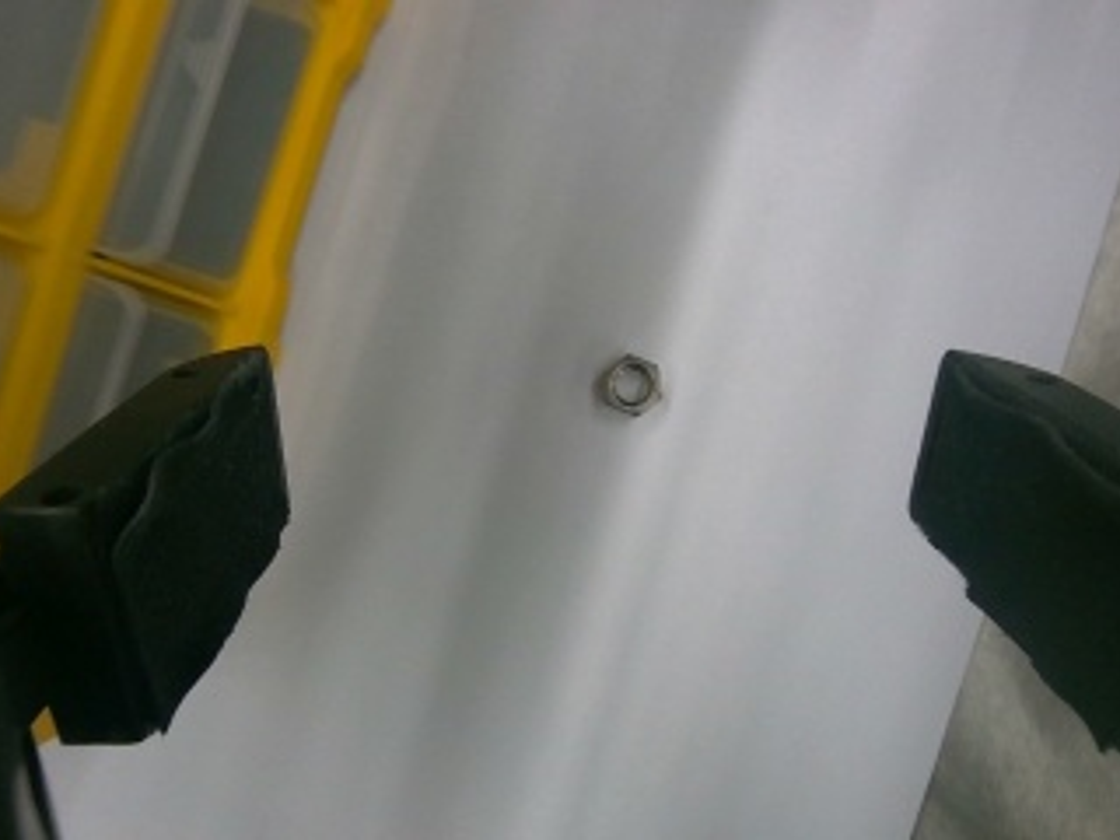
Give your best guess for how wide the small hex nut is.
To fit around the small hex nut, the fingers should spread 2.2 cm.
